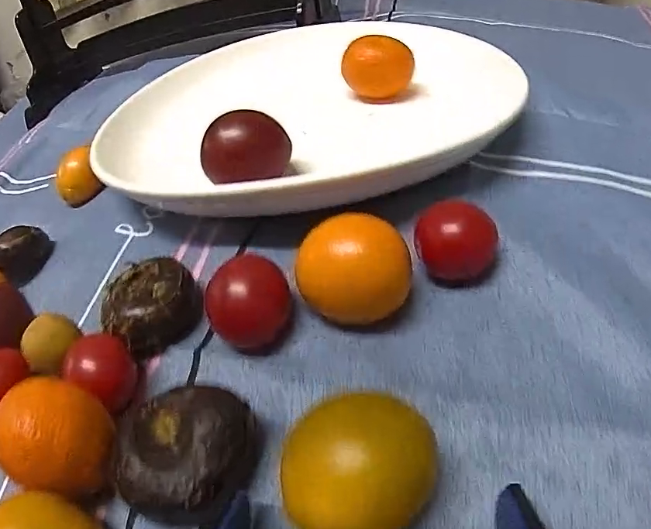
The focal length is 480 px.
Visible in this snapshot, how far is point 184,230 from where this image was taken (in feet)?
0.76

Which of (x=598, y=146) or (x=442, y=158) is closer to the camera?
(x=442, y=158)

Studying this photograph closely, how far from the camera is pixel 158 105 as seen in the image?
322mm

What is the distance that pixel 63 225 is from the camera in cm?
26.7

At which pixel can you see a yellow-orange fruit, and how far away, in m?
(359, 468), 0.097 m

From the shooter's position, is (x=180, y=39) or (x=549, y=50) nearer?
(x=549, y=50)

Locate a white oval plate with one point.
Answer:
(449, 101)

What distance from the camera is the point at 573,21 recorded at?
443mm

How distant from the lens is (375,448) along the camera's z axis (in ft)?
0.32

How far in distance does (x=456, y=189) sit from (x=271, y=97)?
0.557ft

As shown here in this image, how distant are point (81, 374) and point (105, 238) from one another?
0.12 metres

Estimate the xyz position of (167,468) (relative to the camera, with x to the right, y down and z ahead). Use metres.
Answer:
(-0.044, 0.053, 0.115)

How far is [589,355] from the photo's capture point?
0.14 meters

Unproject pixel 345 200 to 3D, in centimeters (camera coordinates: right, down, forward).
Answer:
(0.8, -2.7, 19.6)

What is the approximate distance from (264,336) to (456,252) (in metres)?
0.07

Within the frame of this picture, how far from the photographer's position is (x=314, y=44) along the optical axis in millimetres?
359

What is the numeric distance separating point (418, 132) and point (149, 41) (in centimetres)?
38.3

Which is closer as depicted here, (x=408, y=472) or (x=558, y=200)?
(x=408, y=472)

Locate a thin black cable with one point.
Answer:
(194, 363)

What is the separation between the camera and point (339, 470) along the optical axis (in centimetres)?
9.7
